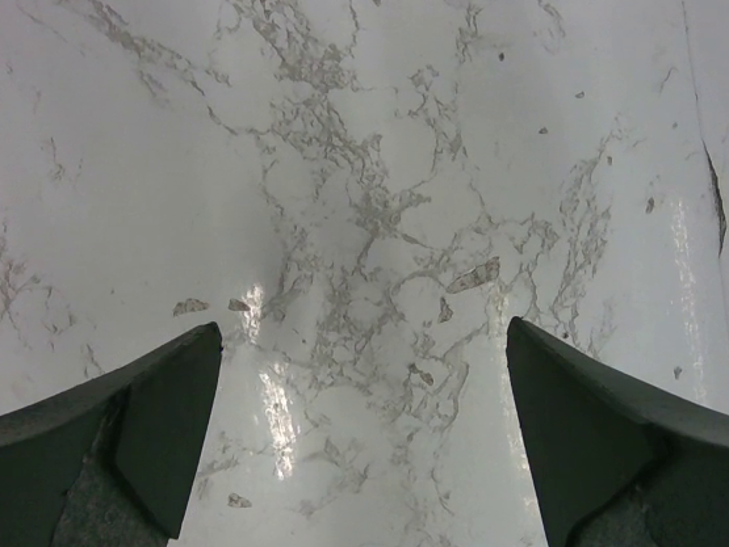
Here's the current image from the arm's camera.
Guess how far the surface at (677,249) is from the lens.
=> 23.2 cm
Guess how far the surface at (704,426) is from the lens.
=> 7.3 cm
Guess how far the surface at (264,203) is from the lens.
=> 22.5 cm
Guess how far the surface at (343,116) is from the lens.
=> 22.3 cm
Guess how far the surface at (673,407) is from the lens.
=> 8.4 cm
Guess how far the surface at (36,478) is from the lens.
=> 6.7 cm
